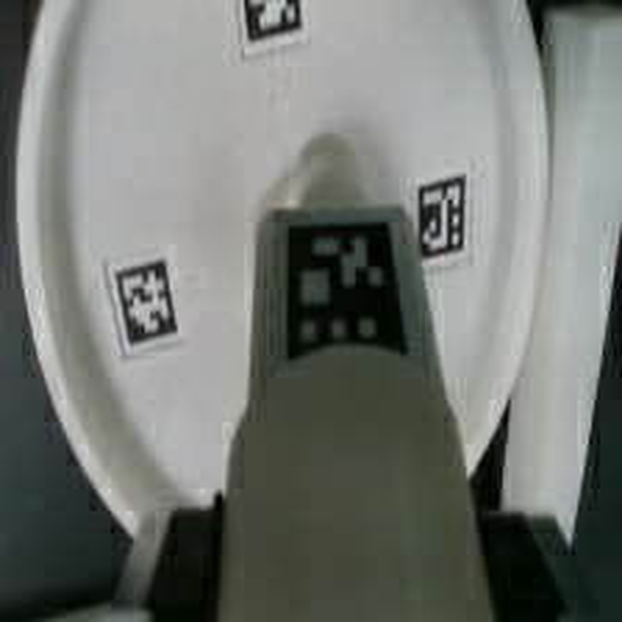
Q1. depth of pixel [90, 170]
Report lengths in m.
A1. Approx. 0.162 m

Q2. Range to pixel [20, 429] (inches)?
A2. Approx. 7.6 in

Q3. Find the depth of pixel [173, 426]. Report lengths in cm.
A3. Approx. 19.3 cm

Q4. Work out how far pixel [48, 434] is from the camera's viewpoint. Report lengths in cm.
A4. Approx. 19.6 cm

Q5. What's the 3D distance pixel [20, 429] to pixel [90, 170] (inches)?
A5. Approx. 3.2 in

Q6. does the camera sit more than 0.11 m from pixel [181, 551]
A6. No

